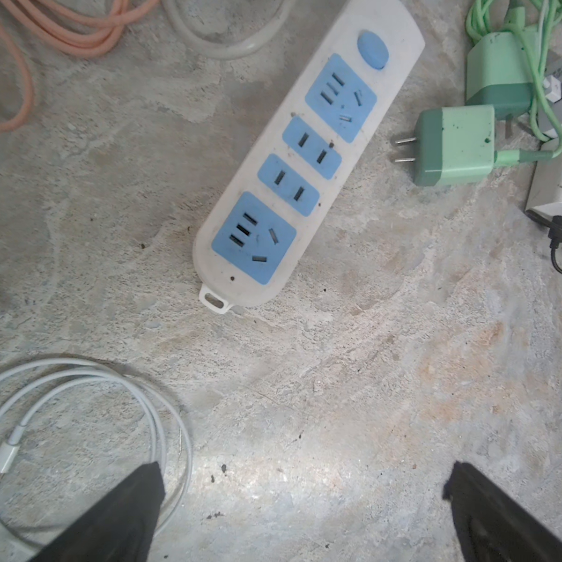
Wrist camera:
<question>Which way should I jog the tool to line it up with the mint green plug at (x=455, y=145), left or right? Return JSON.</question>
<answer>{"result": "right"}</answer>
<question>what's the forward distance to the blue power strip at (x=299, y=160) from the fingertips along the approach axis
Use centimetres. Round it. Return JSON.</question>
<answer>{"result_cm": 12}</answer>
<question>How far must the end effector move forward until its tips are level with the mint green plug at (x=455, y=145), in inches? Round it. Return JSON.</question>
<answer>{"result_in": 6}</answer>
